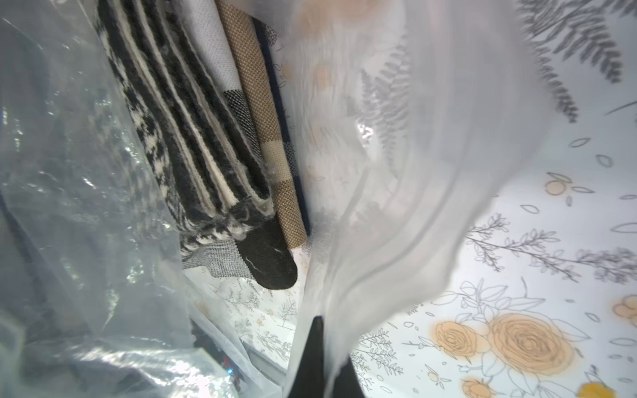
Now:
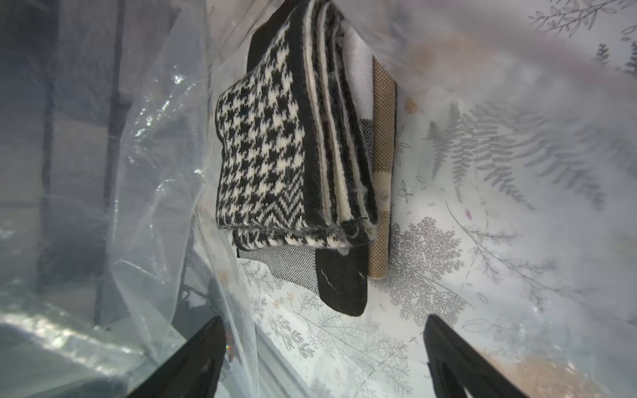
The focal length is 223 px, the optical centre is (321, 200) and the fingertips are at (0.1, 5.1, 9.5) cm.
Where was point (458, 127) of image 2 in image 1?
[374, 95]
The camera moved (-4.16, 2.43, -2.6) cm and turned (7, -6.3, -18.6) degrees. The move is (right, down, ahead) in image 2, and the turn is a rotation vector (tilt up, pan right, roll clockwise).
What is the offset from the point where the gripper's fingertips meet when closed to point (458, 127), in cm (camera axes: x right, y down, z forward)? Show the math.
Same point in image 1: (374, 95)
Lens distortion: small
Without the rotation = (374, 95) rotated by (-7, 6.3, 18.6) degrees = (424, 149)
Disparity in x = 424 - 458 = -34 px
Pixels from centre = 424 - 321 = 103 px
Depth = (focal length * move right - pixels from centre * move ahead) / disparity = (223 * (-4.16) - 103 * (-2.6)) / (-34) = (-927.68 - (-267.8)) / (-34) = -659.88 / (-34) = 19.4 cm
Right of the camera: about 11.9 cm
Down from the camera: about -5.9 cm
From the fingertips = (right, down, depth) - fingertips = (11.9, -5.9, 19.4) - (0.1, 5.1, 9.5) = (11.8, -11.0, 9.9) cm
Between the fingers? no
